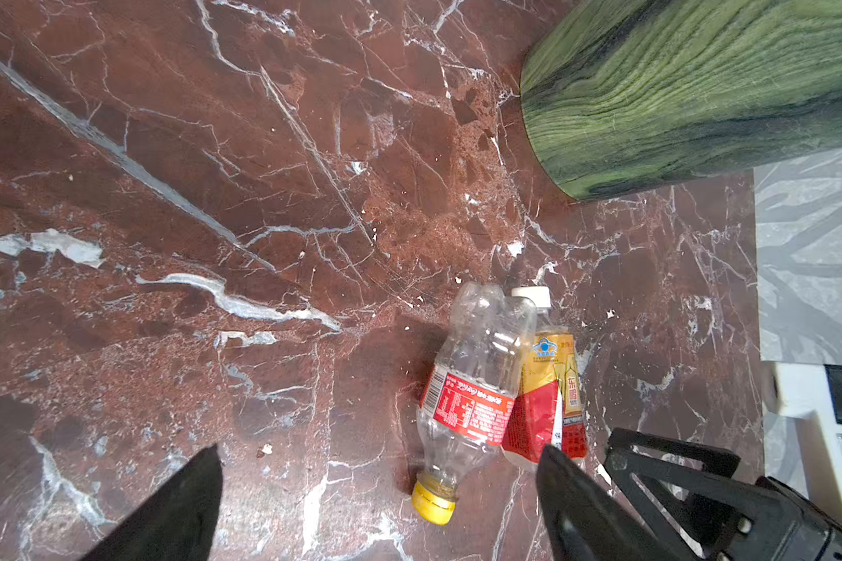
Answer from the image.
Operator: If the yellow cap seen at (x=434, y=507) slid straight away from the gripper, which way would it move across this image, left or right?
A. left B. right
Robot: B
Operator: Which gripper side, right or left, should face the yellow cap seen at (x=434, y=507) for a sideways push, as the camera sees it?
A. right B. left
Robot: A
